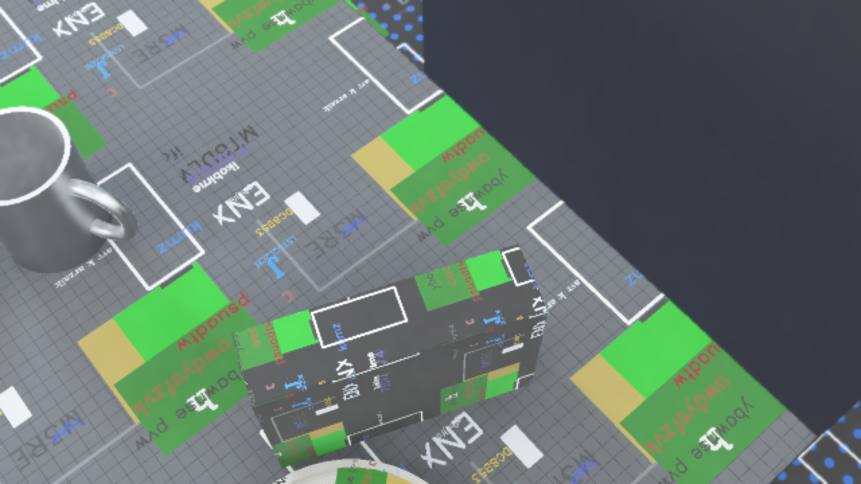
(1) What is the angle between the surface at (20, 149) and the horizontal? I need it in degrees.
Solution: 90 deg
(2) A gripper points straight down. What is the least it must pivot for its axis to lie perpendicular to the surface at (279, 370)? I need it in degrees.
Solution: 0 deg
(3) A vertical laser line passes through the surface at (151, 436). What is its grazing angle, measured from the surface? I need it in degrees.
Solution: 90 deg
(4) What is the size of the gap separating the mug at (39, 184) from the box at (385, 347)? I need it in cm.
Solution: 12.7 centimeters
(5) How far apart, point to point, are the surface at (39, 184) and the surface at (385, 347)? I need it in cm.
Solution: 30.5 centimeters
